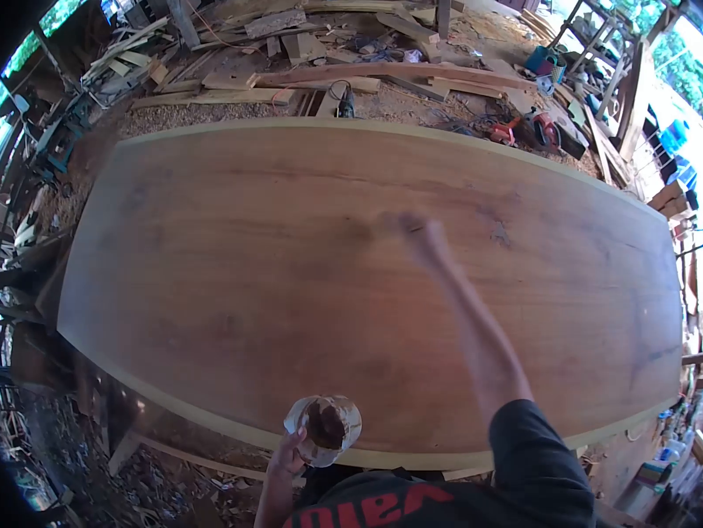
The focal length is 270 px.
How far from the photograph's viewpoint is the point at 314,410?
18.92 inches

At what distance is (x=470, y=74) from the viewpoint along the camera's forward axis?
147.0cm

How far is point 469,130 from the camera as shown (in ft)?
4.982

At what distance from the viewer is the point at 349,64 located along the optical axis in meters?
1.626

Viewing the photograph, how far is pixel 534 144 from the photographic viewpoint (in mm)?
1466

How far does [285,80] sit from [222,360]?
6.425 ft

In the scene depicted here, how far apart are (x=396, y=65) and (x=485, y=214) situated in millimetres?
1636

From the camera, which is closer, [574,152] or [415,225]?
[415,225]

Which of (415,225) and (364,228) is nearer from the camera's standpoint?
(415,225)

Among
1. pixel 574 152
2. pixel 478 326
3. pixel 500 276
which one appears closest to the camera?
pixel 478 326

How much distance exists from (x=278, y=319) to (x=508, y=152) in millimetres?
725

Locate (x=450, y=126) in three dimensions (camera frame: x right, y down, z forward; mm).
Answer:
(628, -900, 1512)

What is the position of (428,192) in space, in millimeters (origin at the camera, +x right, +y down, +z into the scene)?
(188, -175, 628)

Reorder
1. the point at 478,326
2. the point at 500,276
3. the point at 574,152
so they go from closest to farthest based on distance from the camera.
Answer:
the point at 478,326 < the point at 500,276 < the point at 574,152

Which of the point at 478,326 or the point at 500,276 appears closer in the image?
the point at 478,326

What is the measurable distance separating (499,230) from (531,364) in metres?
0.339

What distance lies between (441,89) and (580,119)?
1422 mm

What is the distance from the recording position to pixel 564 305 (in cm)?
52.5

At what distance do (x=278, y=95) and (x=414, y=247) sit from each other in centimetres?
182.0

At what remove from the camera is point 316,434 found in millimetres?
455

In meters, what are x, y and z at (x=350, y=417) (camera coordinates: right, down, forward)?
(-0.005, 0.261, 0.411)

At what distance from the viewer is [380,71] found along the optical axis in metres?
1.591

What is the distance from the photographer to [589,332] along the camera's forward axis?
0.494m
